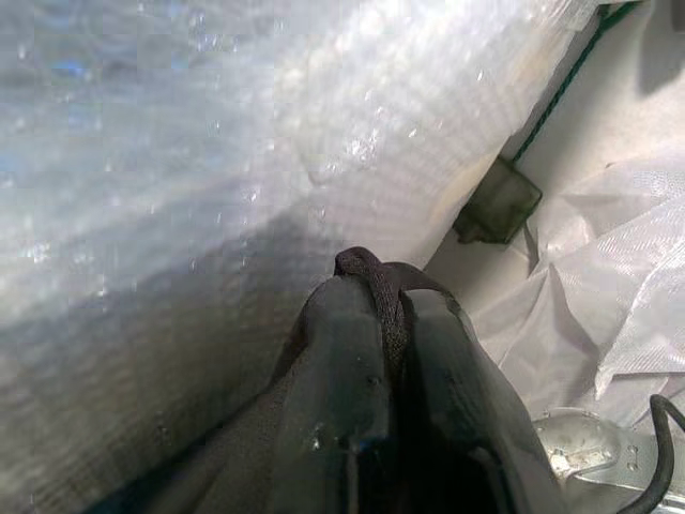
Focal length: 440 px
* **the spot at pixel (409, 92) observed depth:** 160 millimetres.
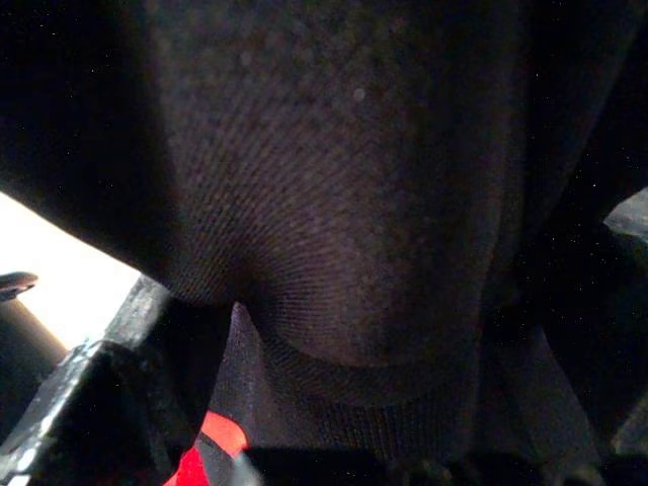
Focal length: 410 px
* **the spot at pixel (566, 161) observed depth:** 53 millimetres.
